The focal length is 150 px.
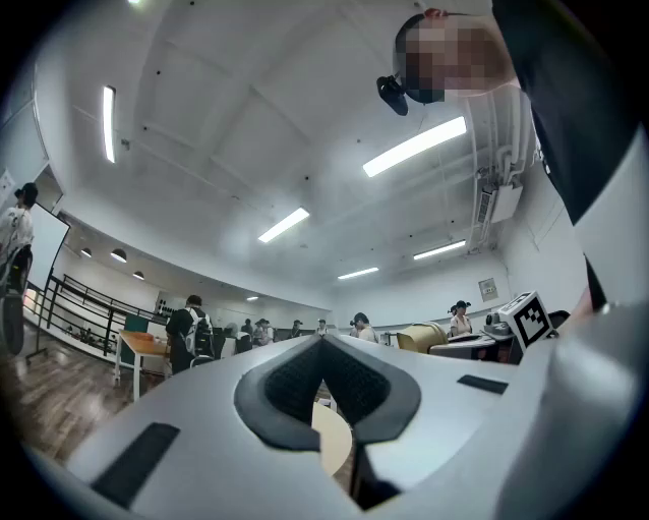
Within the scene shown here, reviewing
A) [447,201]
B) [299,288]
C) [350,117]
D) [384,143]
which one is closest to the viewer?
[350,117]

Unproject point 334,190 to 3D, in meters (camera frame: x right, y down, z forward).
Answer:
(0.187, -1.334, 2.809)

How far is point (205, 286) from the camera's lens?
578.9 cm

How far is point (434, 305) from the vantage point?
406.0 cm

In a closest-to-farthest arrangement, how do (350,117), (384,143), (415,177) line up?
1. (350,117)
2. (384,143)
3. (415,177)

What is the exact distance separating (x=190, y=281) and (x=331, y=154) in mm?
6987

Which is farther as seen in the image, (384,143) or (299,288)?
(299,288)

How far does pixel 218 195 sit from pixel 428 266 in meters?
6.19

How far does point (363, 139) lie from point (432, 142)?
1113 mm

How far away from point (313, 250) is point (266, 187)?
2243mm

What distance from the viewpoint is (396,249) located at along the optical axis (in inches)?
167.55

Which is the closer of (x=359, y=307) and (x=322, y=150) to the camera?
(x=322, y=150)

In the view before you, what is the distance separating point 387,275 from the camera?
527.5cm

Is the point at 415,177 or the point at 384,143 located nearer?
the point at 384,143

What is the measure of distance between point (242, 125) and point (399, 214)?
11.129ft

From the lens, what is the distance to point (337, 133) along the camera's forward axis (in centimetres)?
190.8

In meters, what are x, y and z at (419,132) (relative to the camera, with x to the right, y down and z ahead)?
(0.964, -1.287, 1.146)

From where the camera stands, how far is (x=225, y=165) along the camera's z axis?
7.461ft

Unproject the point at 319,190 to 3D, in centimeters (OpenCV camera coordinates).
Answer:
(-8.7, -134.0, 282.2)

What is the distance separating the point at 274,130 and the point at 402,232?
11.439ft

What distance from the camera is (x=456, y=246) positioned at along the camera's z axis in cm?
292.1

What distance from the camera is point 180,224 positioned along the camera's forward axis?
2.57 m

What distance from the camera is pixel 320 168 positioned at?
242.3 centimetres
